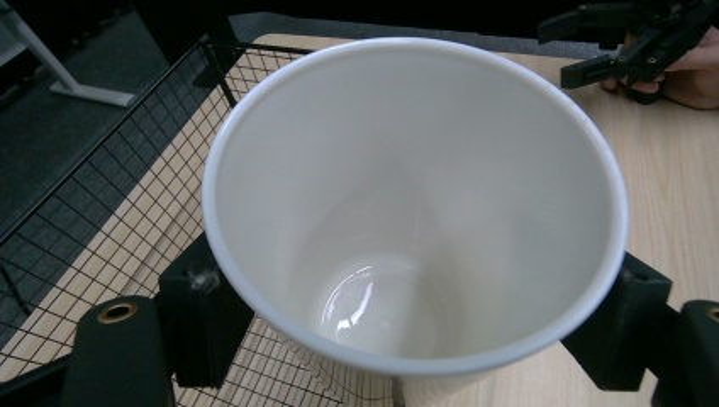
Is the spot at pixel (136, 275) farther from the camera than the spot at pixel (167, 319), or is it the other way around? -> The spot at pixel (136, 275)
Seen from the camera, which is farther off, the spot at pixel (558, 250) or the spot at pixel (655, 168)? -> The spot at pixel (655, 168)
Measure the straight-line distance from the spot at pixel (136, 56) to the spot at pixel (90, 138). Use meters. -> Roughly 0.642 m
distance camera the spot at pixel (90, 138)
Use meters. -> Roughly 1.520 m
